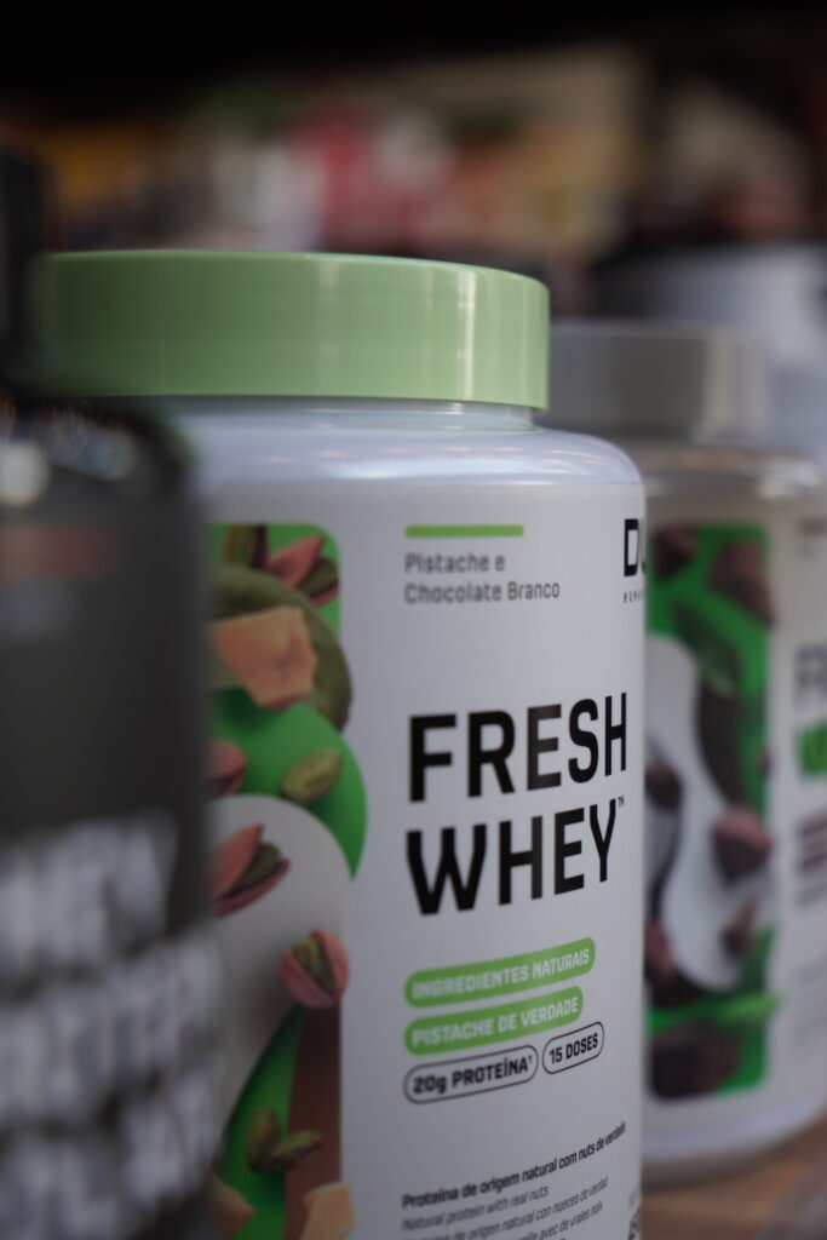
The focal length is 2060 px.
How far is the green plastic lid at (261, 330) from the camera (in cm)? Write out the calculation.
Edge pixels: (36, 318), (550, 336)
True span: about 7.7 cm
Apparent span = sqrt((550 - 36)^2 + (336 - 318)^2) = 514 px
Distance = focal length * true span / apparent span = 2060 * 7.7 / 514 = 30.9 cm
